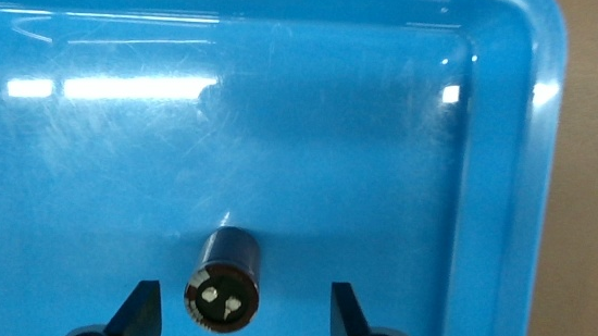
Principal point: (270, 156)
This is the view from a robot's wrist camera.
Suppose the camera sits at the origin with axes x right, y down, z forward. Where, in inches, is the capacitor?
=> (-0.7, 2.0, 6.5)
